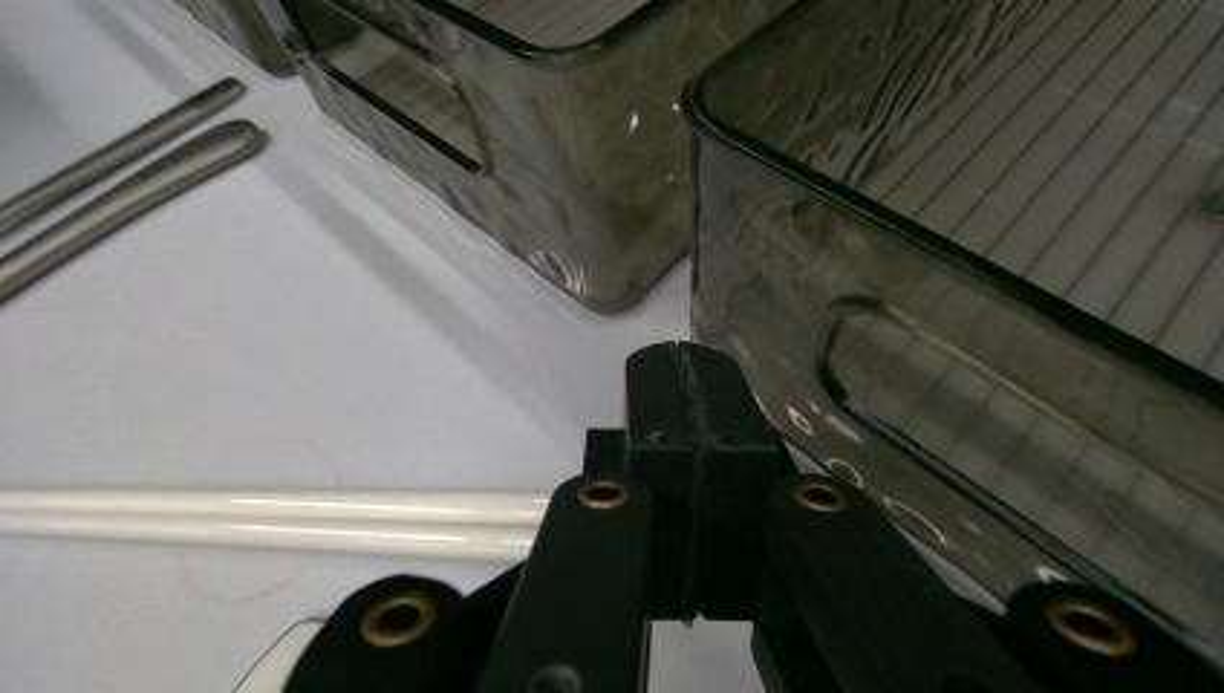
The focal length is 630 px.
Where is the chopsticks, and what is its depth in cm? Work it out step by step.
Position in the image: (264, 521)
Edges: (273, 548), (274, 493)
Size in pixels = √((274 − 273)² + (548 − 493)²) = 55 px
Real size ≈ 1.3 cm
Depth = focal length × real size ÷ size in pixels = 630 × 1.3 ÷ 55 = 14.9 cm
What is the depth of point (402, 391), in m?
0.161
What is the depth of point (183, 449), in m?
0.159
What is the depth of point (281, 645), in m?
0.129
